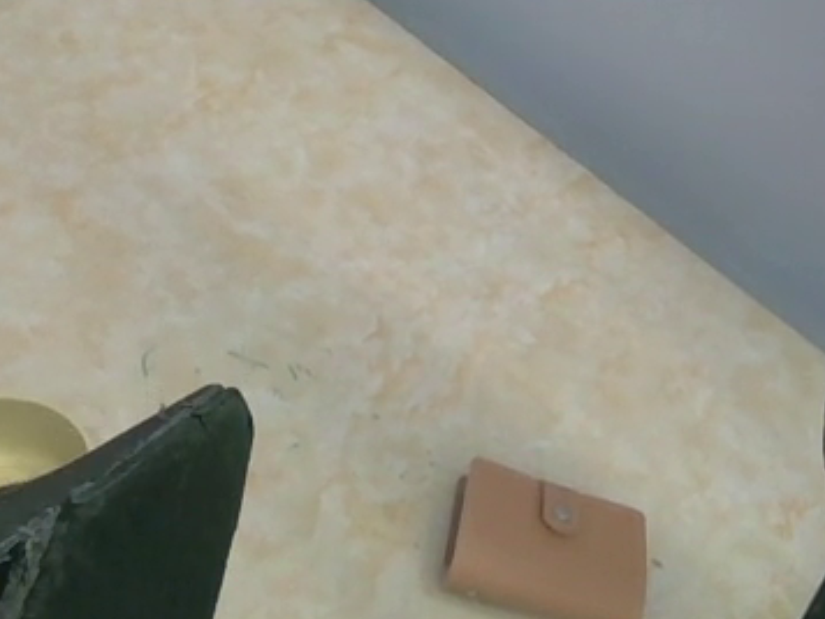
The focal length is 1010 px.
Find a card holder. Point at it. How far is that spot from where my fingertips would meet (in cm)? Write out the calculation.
Where the fingertips would meet: pixel (533, 411), depth ~ 14.9 cm
Card holder: pixel (548, 545), depth ~ 52.2 cm
Ahead = object depth - fingertip depth = 52.2 - 14.9 = 37.3 cm
Right of the fingertips ~ 0.8 cm
Down from the fingertips ~ 11.9 cm
Distance = sqrt(ahead**2 + right**2 + down**2) = sqrt(37.3**2 + 0.8**2 + 11.9**2) = 39.2 cm
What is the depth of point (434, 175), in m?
0.76
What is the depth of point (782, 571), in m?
0.61
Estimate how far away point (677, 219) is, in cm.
89.5
